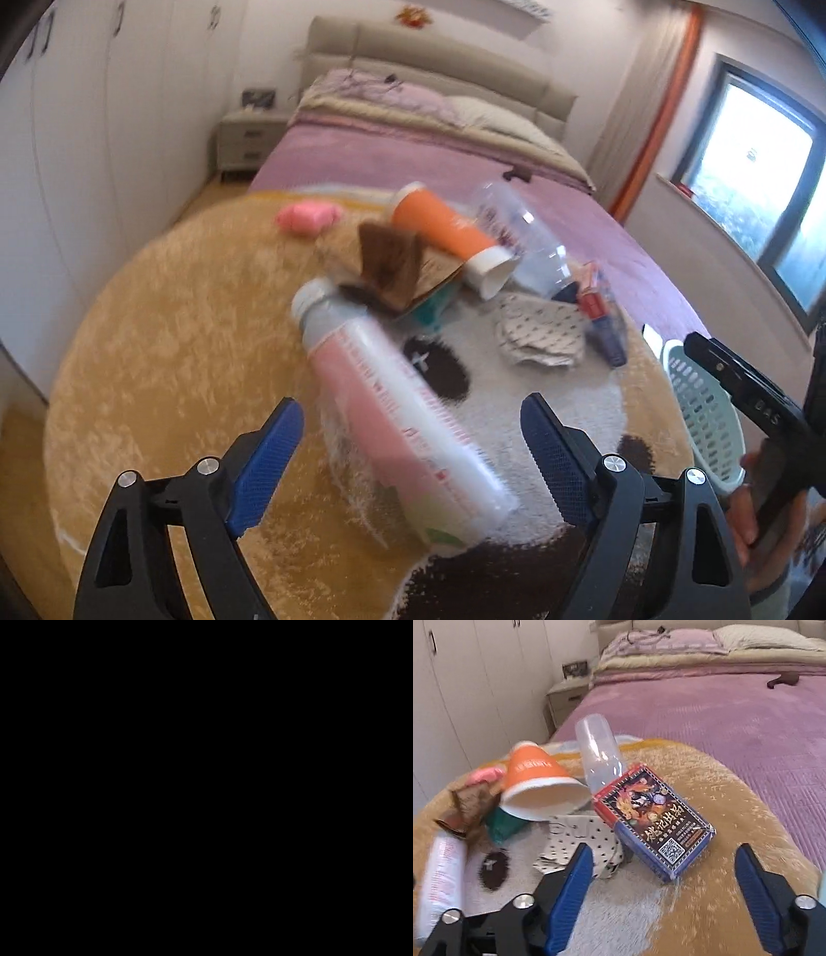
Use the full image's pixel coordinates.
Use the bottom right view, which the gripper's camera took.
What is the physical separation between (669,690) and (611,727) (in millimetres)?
435

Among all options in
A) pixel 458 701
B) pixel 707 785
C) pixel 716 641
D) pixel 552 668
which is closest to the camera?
pixel 707 785

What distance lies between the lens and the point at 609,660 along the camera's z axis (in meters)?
1.47

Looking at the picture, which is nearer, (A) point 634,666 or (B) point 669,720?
(B) point 669,720

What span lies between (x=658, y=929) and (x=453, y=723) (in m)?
1.44

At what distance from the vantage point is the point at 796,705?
864 millimetres

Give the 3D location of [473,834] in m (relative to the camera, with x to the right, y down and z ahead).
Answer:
(-0.196, 0.060, 0.313)

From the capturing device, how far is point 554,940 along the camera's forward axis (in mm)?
69

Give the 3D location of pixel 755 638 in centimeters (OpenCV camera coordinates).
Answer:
(79.8, -93.4, 129.4)

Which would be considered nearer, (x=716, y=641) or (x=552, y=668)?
(x=716, y=641)

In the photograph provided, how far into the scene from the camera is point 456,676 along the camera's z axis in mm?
1166

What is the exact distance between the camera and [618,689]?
1.35 m

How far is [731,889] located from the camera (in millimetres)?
183

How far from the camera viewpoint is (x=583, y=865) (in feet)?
0.34

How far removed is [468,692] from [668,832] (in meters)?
1.52

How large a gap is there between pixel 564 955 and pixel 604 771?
0.575 feet

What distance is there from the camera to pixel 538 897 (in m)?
0.08
